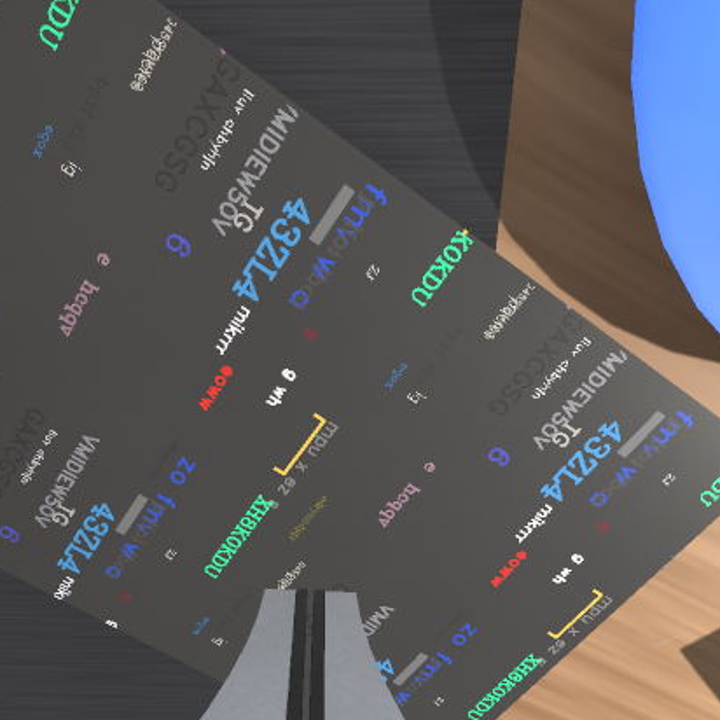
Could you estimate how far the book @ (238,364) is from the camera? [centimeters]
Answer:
Looks like 13.6 cm.
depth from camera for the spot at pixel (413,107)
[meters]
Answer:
About 0.132 m.
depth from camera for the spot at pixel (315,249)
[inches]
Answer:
Depth: 5.1 in.
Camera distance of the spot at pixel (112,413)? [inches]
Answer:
Approximately 5.4 in.
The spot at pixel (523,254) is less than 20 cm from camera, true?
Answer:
yes
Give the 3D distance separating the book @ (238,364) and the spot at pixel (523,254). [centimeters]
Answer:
Around 6.7 cm, point to point.
